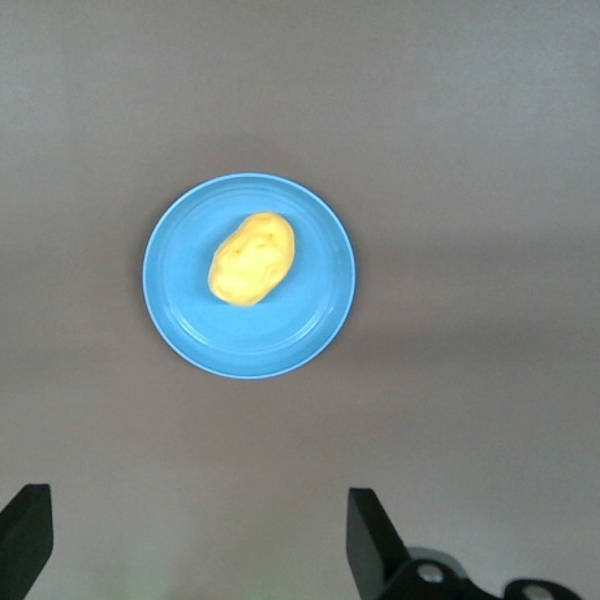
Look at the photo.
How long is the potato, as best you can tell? About 9.1 cm
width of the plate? About 20.4 cm
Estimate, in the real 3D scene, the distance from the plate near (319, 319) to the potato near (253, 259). About 10.5 cm
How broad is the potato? About 5.9 cm
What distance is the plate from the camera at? About 50.1 cm
